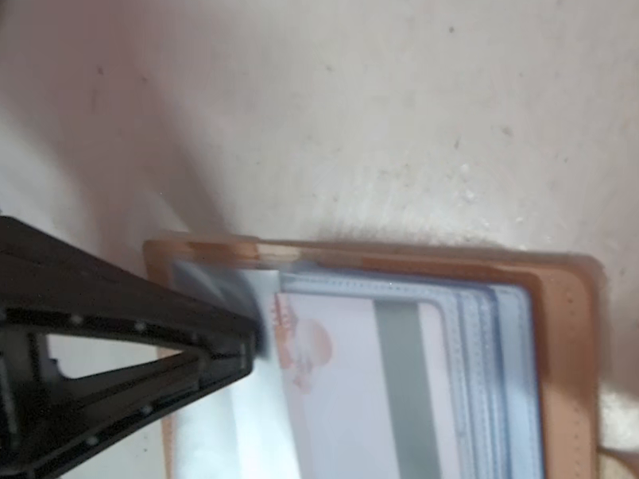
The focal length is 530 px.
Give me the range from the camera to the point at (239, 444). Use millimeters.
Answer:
199 mm.
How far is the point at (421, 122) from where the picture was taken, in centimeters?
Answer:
Approximately 12.0 cm.
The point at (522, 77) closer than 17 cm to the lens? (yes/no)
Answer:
Yes.
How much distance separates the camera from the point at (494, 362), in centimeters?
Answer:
Estimated at 11.8 cm.
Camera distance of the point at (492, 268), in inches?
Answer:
Maybe 4.6 in.
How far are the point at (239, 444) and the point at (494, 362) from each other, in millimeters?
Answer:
It comes to 112 mm.
